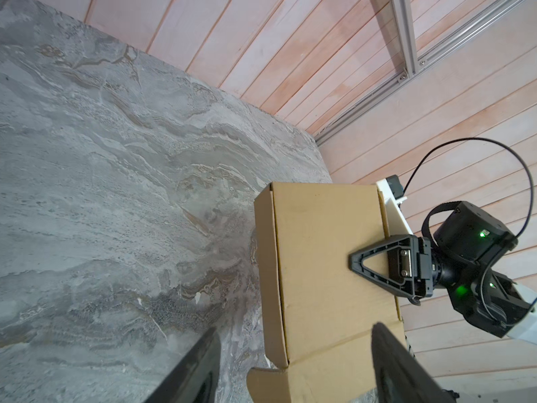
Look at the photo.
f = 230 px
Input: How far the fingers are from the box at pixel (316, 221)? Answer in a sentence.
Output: Measured from the fingertips, the box at pixel (316, 221) is 14.4 cm away.
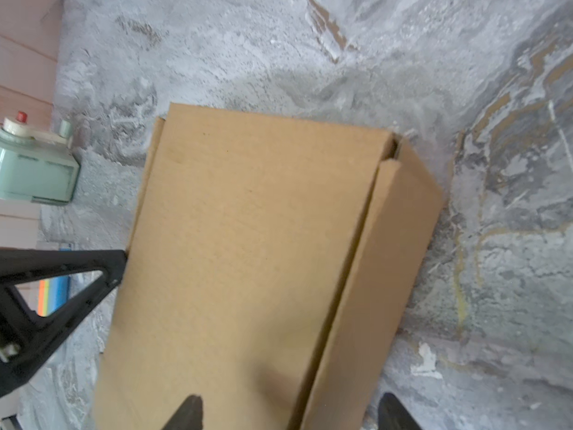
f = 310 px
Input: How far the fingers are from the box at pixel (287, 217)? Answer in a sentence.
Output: Measured from the fingertips, the box at pixel (287, 217) is 5.9 cm away.
